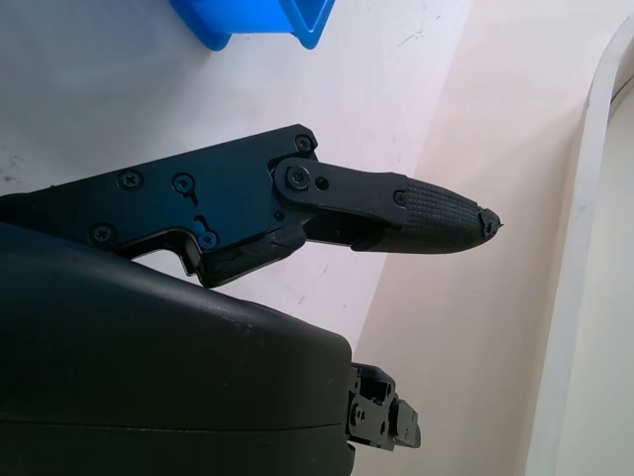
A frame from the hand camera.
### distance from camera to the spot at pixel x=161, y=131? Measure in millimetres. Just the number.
204

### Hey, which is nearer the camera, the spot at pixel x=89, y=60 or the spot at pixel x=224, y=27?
spot at pixel x=89, y=60

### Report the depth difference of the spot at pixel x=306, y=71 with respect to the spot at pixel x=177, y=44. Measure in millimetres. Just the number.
81

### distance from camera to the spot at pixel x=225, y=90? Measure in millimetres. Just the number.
232

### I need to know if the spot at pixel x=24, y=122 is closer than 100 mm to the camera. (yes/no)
No.

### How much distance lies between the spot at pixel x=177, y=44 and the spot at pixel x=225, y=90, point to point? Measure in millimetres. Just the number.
36

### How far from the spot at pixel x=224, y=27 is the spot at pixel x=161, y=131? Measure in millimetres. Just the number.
66

